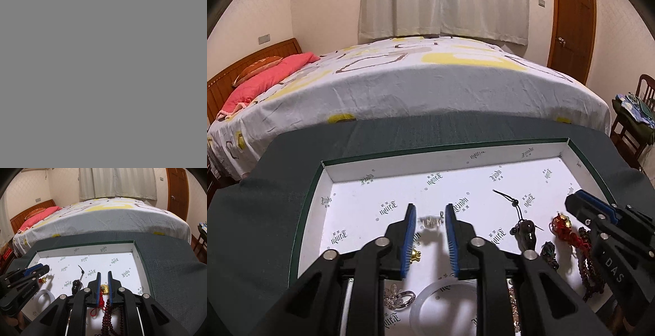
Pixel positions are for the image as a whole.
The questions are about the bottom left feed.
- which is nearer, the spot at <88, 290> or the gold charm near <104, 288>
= spot at <88, 290>
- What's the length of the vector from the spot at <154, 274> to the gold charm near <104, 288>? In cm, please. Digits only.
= 10.6
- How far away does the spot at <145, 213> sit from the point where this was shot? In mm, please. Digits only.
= 278
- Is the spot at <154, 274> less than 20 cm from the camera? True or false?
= true
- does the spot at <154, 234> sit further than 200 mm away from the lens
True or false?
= true
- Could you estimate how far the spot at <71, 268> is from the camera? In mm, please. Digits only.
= 181
